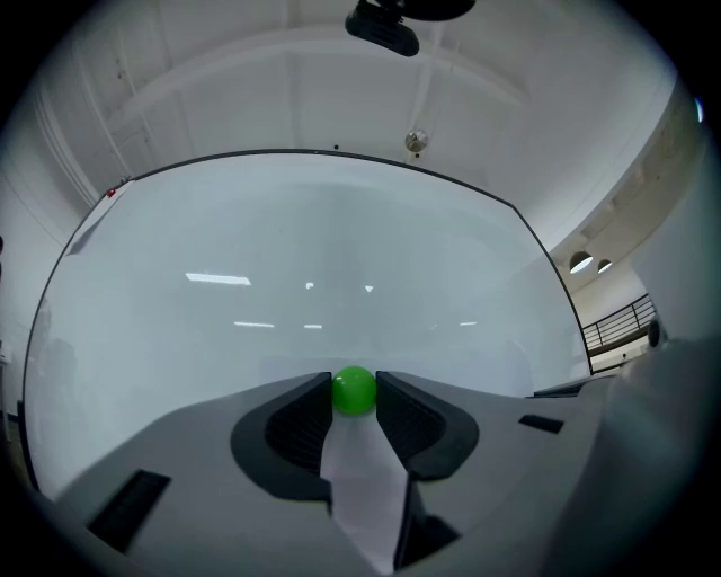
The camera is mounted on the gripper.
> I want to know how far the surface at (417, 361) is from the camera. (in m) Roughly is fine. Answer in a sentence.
Relative to the camera, the surface at (417, 361) sits at a depth of 0.12 m.
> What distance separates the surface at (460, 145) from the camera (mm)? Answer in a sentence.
Seen from the camera, the surface at (460, 145) lies at a depth of 1631 mm.
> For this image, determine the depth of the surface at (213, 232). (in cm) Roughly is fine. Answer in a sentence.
From the viewpoint of this photo, the surface at (213, 232) is 13 cm away.
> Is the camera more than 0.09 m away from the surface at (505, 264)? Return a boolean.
true
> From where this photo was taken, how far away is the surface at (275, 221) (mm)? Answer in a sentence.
From the lens, the surface at (275, 221) is about 154 mm away.
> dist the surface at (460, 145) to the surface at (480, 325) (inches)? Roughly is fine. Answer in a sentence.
distance from the surface at (460, 145) to the surface at (480, 325) is roughly 105 in
